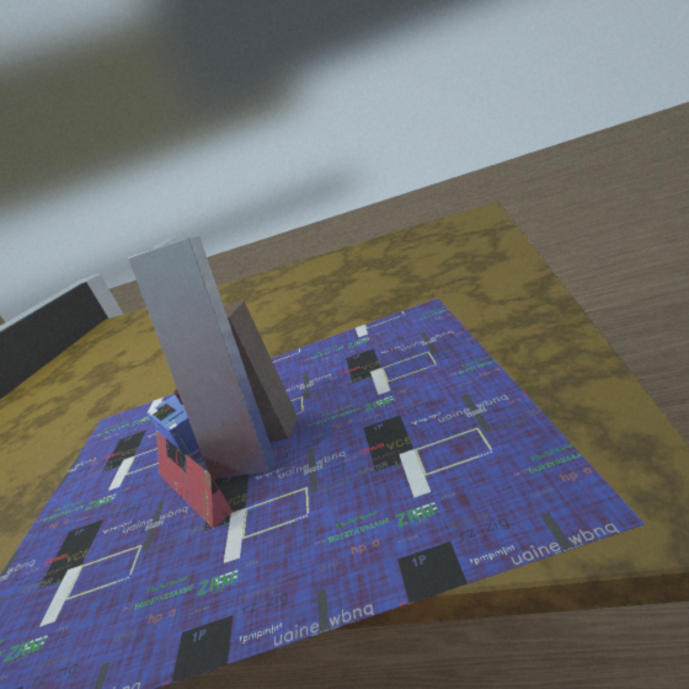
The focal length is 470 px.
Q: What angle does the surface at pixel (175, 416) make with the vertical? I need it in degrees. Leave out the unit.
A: 89
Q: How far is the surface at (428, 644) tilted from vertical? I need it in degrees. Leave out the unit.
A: 90
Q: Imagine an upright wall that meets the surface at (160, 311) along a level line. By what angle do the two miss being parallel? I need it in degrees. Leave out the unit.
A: 13
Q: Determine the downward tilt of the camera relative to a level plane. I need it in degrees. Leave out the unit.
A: 25
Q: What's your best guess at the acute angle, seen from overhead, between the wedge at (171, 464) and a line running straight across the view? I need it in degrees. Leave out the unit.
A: 48
